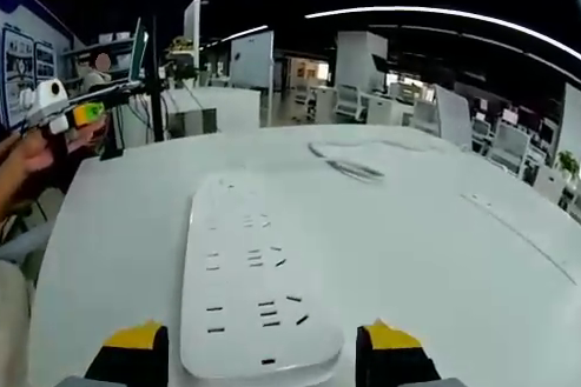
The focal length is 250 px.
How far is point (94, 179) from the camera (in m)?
0.32
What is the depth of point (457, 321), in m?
0.13
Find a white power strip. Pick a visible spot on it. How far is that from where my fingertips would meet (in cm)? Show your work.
Where the fingertips would meet: pixel (282, 318), depth ~ 12.8 cm
White power strip: pixel (258, 331), depth ~ 9.0 cm
Ahead = object depth - fingertip depth = 9.0 - 12.8 = -3.8 cm
Right of the fingertips ~ -1.3 cm
Down from the fingertips ~ -1.1 cm
Straight-line distance = sqrt(ahead**2 + right**2 + down**2) = sqrt((-3.8)**2 + (-1.3)**2 + (-1.1)**2) = 4.2 cm
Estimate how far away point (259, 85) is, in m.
2.17
